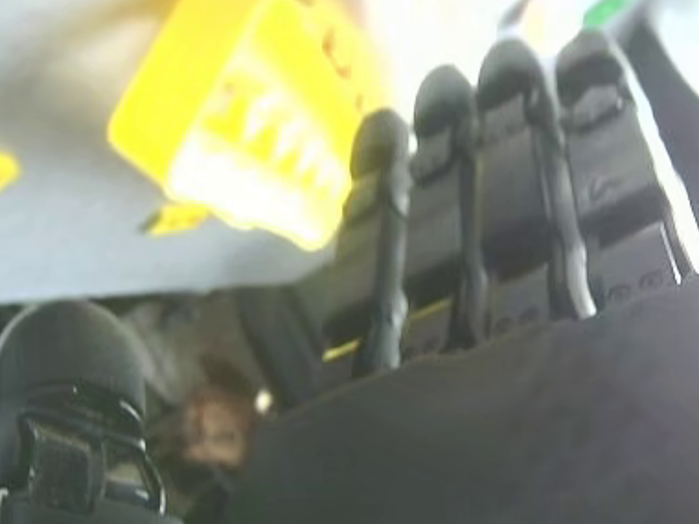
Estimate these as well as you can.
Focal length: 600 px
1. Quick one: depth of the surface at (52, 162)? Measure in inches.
11.9
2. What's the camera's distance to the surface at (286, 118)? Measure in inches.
12.1
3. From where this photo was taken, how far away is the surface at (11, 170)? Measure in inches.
11.1
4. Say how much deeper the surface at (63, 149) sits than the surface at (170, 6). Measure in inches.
1.9
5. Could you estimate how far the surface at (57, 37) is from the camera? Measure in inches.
9.2
